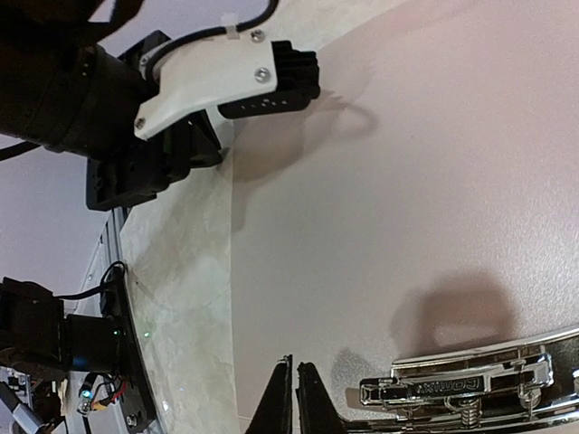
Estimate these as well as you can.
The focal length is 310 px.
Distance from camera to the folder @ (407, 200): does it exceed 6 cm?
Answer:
yes
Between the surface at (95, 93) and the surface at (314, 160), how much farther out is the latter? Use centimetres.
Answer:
Estimated 6.2 cm.
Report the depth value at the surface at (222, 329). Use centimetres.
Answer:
Close to 19.3 cm.
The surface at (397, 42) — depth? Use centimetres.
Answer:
It's 15.5 cm away.
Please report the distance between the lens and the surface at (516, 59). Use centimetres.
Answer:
Roughly 10.6 cm from the viewpoint.
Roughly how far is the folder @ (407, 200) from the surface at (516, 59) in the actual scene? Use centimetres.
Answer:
Just about 9.1 cm.
